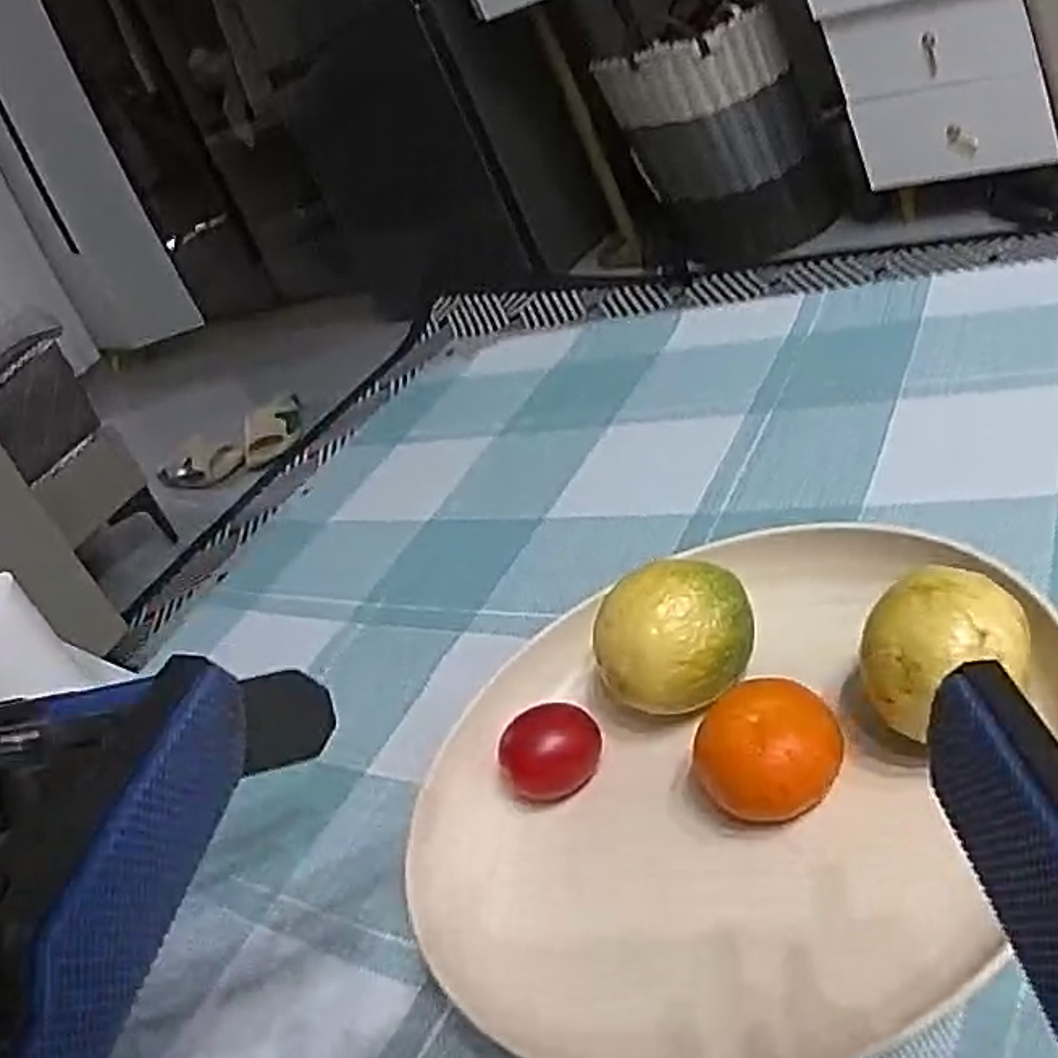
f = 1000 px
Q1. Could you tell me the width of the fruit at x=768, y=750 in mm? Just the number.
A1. 47

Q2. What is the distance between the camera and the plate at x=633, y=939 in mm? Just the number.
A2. 280

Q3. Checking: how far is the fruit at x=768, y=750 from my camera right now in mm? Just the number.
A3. 288

